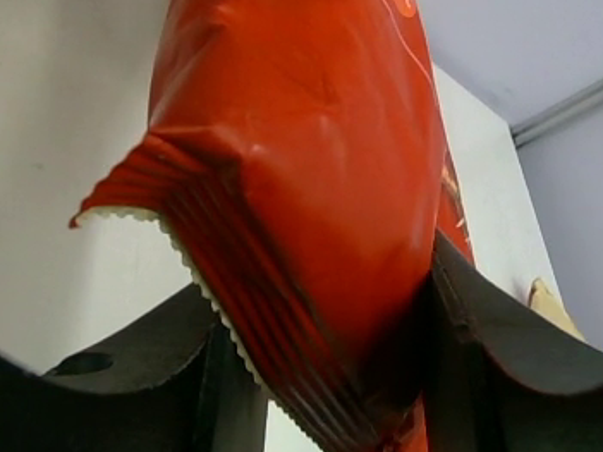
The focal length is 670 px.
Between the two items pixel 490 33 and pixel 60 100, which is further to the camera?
pixel 490 33

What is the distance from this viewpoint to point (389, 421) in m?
0.111

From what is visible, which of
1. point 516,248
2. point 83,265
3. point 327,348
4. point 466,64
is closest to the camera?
point 327,348

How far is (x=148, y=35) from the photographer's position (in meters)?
0.497

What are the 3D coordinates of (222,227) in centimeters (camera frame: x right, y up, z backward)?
(-1.0, 0.0, -8.4)

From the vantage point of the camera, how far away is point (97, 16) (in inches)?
18.38

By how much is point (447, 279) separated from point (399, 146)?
2.3 cm

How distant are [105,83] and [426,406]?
0.378m

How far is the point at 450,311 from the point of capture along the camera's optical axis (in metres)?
0.097

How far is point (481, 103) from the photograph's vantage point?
0.991 meters

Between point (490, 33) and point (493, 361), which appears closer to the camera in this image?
point (493, 361)

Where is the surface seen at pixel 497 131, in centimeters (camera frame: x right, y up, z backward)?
(29.6, 14.2, -98.3)

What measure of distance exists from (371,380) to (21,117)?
0.344m

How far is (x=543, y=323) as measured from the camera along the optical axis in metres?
0.090

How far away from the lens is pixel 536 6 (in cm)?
85.4

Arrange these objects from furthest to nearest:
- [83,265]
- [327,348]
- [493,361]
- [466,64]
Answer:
[466,64] → [83,265] → [327,348] → [493,361]

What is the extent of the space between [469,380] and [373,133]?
0.132ft

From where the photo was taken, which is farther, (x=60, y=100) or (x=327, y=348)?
(x=60, y=100)

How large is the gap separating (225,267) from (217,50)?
0.029 metres

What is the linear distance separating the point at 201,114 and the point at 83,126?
36.2 centimetres

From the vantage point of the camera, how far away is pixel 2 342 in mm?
335

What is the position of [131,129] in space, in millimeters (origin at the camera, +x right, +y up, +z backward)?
(-111, 64, -448)

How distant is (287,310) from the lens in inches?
3.54
